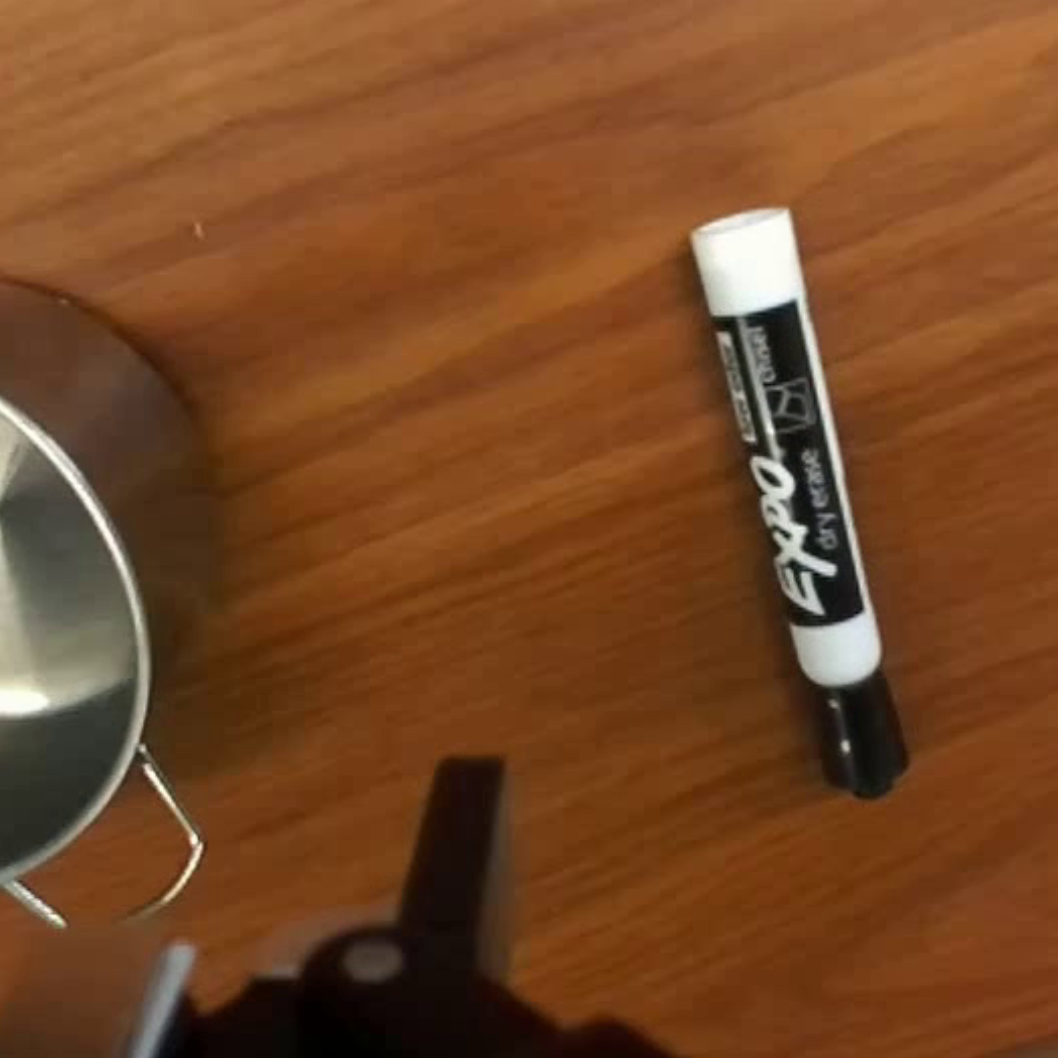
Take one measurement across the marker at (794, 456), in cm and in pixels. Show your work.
Real span ≈ 12.4 cm
Edges: (736, 214), (876, 797)
Span in pixels = sqrt((876 - 736)^2 + (797 - 214)^2) = 600 px
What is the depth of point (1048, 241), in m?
0.29
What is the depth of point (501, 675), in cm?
31.3
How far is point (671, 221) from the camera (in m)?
0.28
